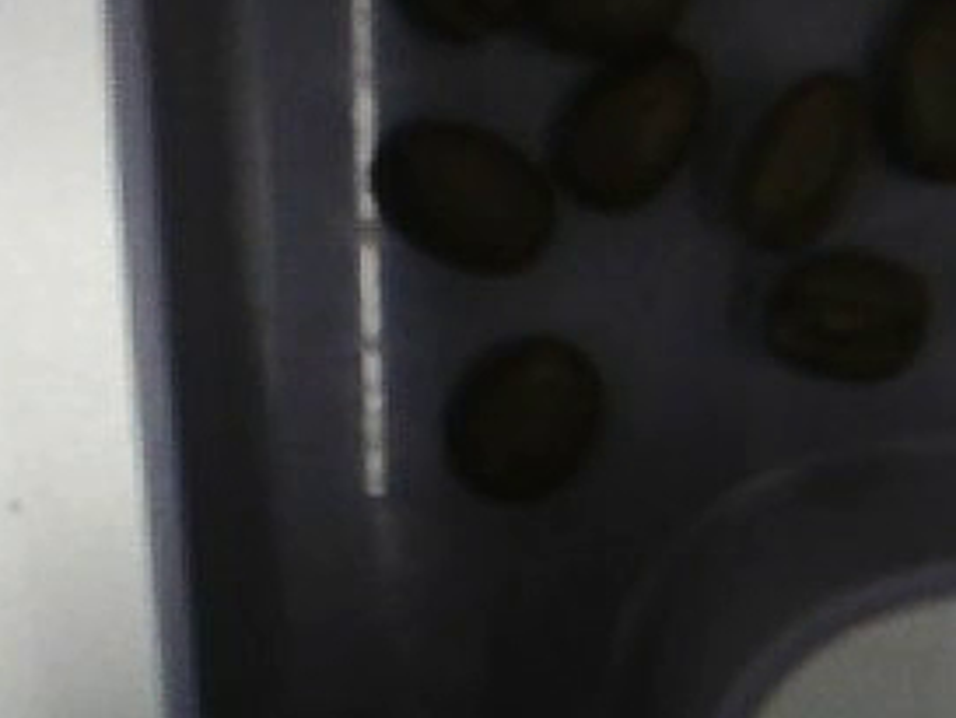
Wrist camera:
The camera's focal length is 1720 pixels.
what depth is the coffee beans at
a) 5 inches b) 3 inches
a) 5 inches
